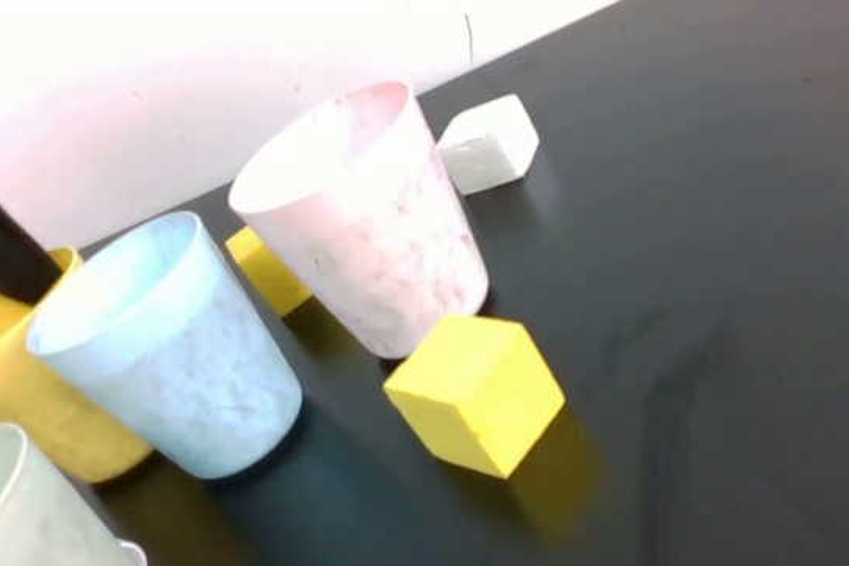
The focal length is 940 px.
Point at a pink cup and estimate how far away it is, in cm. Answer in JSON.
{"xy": [348, 196], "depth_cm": 26.2}
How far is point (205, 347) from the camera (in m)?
0.278
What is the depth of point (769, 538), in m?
0.203
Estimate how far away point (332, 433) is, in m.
0.306
